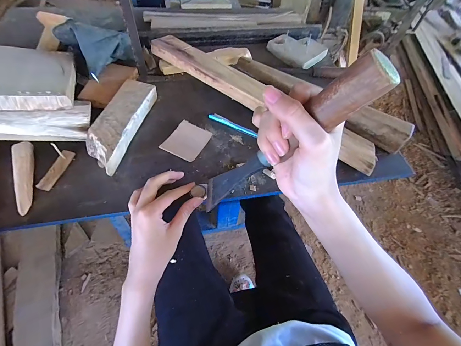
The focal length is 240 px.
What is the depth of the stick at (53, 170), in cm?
36.4
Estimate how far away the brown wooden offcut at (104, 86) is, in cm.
46.6
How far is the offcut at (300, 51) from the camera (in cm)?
59.8
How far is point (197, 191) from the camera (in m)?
0.36
